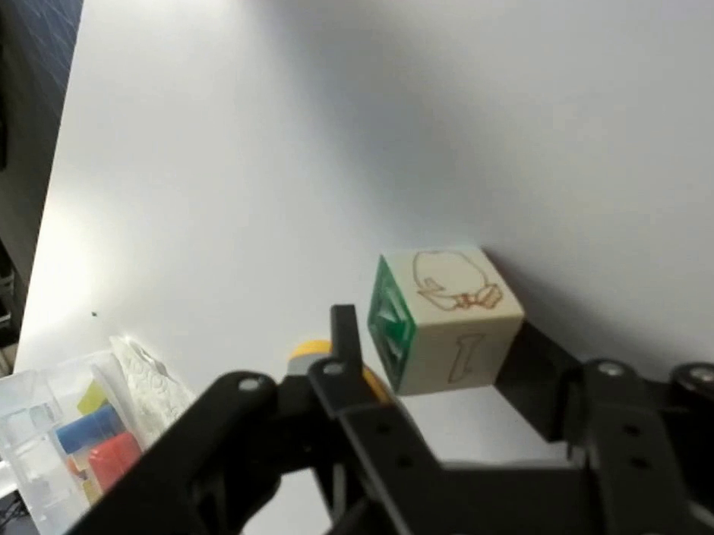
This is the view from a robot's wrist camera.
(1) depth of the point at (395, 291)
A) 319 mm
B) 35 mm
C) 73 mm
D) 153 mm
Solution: D
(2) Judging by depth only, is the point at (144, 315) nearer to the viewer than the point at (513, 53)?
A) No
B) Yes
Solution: A
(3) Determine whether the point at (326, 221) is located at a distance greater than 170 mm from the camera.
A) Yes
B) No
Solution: A
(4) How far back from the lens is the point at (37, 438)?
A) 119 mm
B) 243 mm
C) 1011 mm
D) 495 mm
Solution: D
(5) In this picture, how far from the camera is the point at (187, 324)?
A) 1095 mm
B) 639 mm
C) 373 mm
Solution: C
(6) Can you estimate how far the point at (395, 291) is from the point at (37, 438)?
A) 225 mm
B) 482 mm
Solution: B
